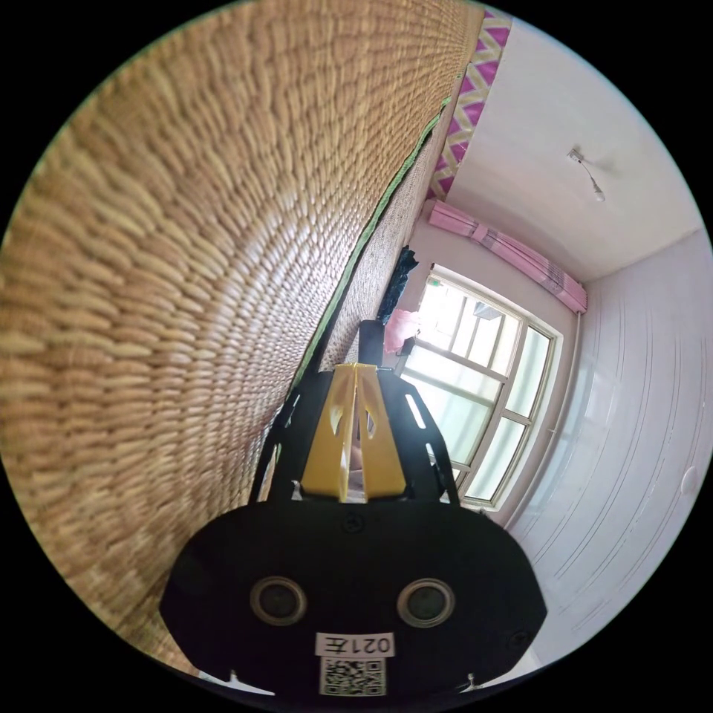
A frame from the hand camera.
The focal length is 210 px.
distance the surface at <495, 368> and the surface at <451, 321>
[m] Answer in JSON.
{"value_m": 0.74}
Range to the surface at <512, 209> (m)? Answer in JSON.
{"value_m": 1.47}
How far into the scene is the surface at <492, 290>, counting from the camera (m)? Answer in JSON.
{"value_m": 1.87}
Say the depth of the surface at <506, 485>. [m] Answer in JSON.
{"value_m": 1.90}
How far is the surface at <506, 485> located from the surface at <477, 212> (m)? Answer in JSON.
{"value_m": 3.17}
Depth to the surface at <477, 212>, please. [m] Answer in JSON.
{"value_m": 1.74}
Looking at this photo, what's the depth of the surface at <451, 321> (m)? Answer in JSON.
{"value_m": 2.07}
